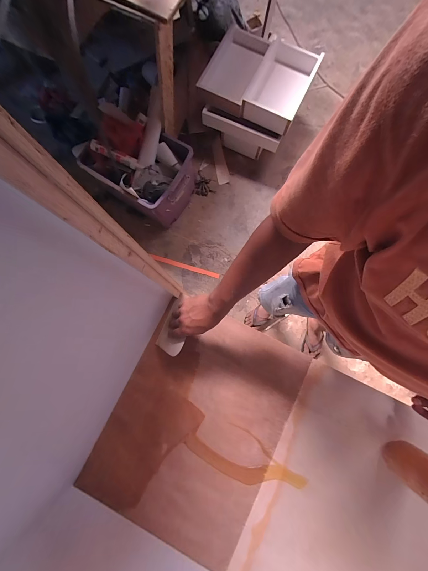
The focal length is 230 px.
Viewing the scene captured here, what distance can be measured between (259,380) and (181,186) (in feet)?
3.280

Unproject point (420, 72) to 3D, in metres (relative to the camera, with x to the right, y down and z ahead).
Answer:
(0.109, -0.112, 0.120)

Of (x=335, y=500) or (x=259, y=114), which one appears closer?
(x=335, y=500)

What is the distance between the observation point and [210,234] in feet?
4.509

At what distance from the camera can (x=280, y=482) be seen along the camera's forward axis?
0.559 m

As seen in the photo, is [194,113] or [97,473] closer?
[97,473]

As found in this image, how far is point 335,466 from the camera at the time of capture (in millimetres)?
561

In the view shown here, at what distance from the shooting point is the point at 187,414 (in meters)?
0.592

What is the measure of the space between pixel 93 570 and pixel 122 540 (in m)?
0.068

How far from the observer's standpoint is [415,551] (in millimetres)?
528

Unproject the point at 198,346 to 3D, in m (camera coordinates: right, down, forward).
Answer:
(-0.043, 0.167, 0.616)

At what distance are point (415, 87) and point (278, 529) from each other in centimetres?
79.8

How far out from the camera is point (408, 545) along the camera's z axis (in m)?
0.533

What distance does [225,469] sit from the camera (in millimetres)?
567

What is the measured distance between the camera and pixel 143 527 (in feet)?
1.810

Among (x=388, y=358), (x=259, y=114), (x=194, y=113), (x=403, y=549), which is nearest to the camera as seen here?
(x=388, y=358)

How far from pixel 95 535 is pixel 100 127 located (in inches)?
58.94

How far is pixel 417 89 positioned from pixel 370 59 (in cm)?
191.9

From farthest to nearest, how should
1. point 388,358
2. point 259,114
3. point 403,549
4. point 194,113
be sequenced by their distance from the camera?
point 194,113, point 259,114, point 403,549, point 388,358

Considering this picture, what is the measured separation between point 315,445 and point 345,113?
0.679 meters

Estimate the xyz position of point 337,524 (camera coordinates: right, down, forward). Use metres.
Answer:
(0.295, 0.570, 0.542)

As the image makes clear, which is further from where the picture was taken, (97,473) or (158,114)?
(158,114)

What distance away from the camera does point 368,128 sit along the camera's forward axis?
153 millimetres
